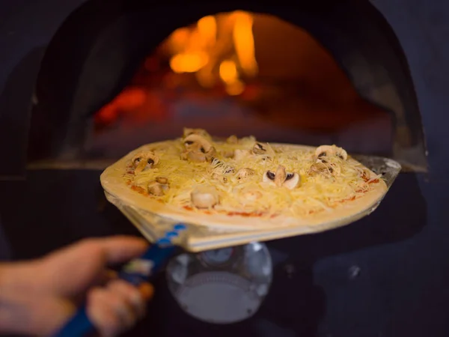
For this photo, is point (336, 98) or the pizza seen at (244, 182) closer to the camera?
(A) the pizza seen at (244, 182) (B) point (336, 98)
A
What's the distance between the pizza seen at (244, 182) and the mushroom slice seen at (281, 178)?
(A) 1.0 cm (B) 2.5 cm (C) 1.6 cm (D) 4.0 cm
D
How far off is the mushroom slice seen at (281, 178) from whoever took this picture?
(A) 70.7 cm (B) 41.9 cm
A
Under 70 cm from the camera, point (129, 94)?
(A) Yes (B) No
B
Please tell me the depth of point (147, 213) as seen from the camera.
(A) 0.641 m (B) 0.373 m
A
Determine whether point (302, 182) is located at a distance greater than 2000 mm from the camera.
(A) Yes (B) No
B
